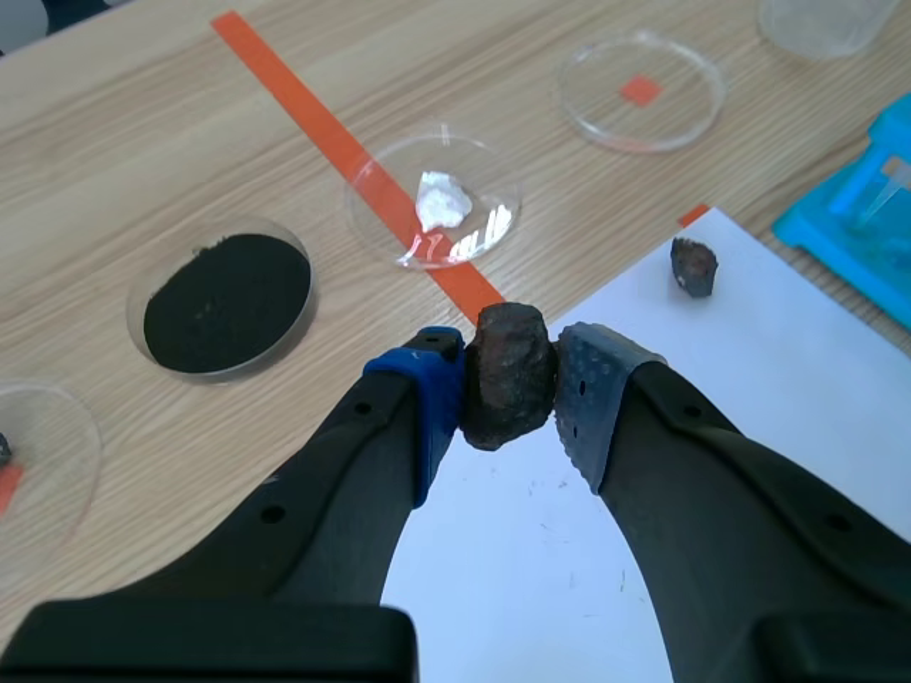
The true width of the held stone is 2.1 centimeters.
